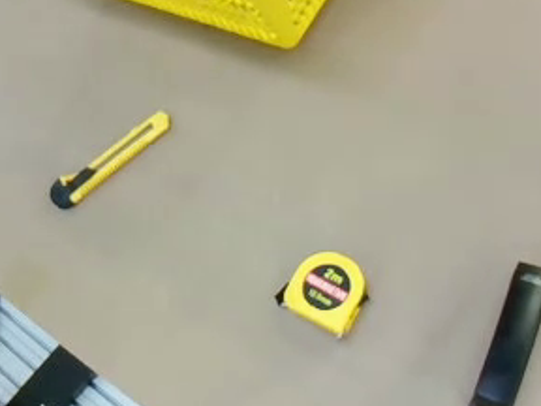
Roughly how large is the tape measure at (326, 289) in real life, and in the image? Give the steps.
Physical size ≈ 5.8 cm
Edge pixels: (309, 320), (345, 256)
Size in the image = √((345 - 309)² + (320 - 256)²) = 73 px
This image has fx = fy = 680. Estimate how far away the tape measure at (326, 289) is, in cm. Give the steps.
Depth = focal length · physical size / size in the image = 680 · 5.8 / 73 = 54.0 cm
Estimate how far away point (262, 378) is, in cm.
54.9
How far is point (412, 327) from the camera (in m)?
0.524
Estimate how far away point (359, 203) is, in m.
0.578
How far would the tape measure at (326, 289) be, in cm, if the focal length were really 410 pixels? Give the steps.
Depth = focal length · physical size / size in the image = 410 · 5.8 / 73 = 32.6 cm
